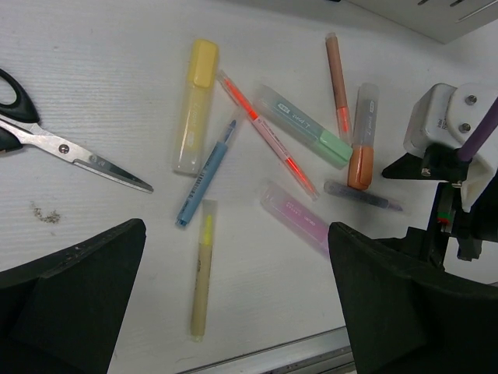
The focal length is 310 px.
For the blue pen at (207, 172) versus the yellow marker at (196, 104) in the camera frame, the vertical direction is down.
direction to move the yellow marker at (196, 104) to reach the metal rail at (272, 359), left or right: right
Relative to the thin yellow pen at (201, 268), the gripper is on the right.
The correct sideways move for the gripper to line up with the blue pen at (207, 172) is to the left.
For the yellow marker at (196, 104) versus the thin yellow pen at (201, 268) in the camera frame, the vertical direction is up.
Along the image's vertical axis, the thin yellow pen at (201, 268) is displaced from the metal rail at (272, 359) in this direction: up.
